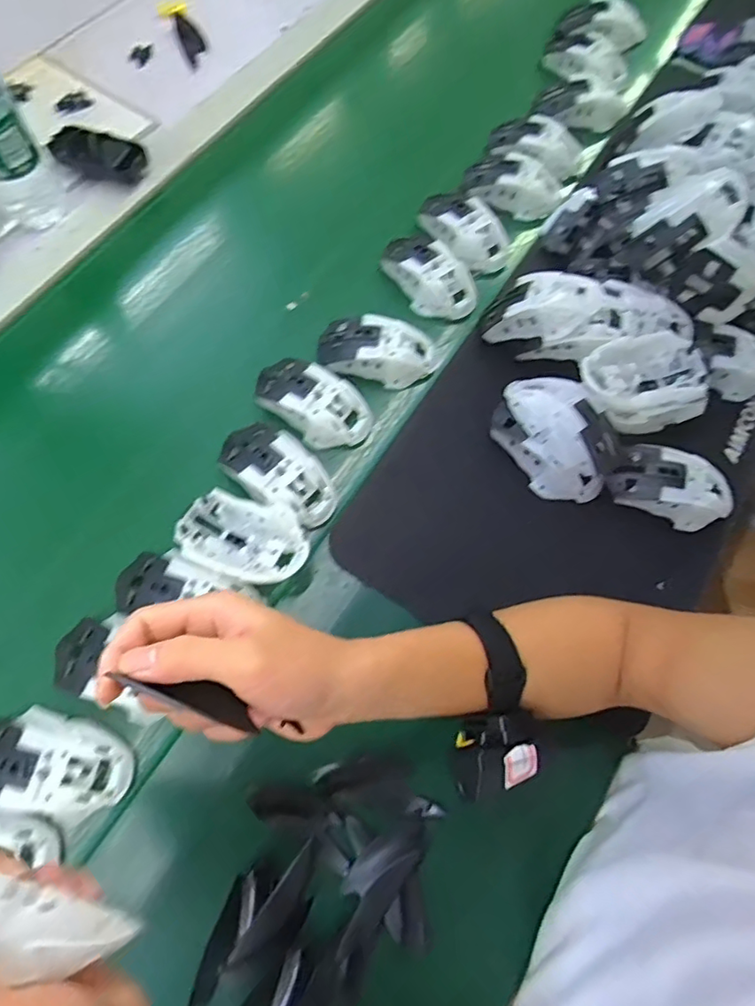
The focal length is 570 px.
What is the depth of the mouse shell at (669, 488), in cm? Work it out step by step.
Opposite edges: (618, 466), (730, 515)
True span ≈ 11.0 cm
Span in pixels = √((730 − 618)² + (515 − 466)²) = 122 px
Depth = focal length × true span / span in pixels = 570 × 11.0 / 122 = 51.4 cm
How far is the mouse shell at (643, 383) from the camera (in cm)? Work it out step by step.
Opposite edges: (580, 380), (708, 380)
True span ≈ 11.8 cm
Span in pixels = 708 − 580 = 128 px
Depth = focal length × true span / span in pixels = 570 × 11.8 / 128 = 52.5 cm
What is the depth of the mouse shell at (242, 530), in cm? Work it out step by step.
Opposite edges: (179, 520), (304, 565)
True span ≈ 11.2 cm
Span in pixels = √((304 − 179)² + (565 − 520)²) = 133 px
Depth = focal length × true span / span in pixels = 570 × 11.2 / 133 = 48.0 cm
